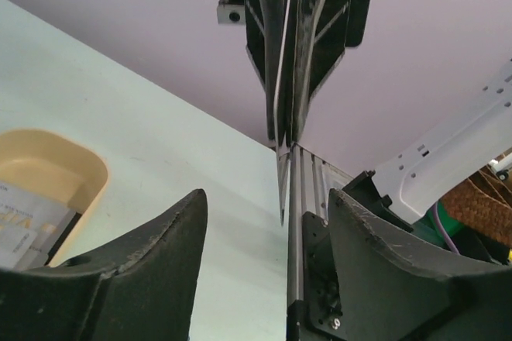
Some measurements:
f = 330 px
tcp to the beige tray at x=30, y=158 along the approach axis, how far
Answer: About 128 mm.
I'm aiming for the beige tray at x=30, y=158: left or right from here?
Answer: Hmm, left.
